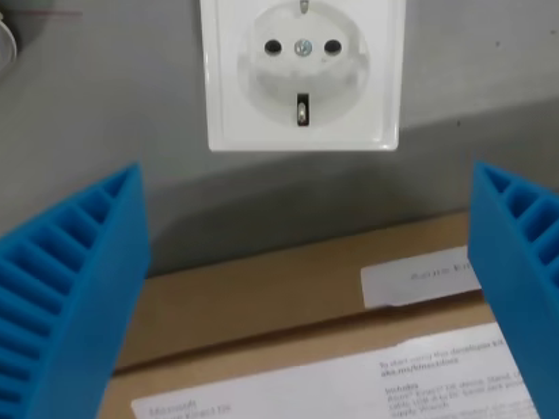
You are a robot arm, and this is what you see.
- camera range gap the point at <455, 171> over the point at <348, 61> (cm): 6.0
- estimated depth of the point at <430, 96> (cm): 30.1
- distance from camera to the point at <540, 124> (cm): 30.5
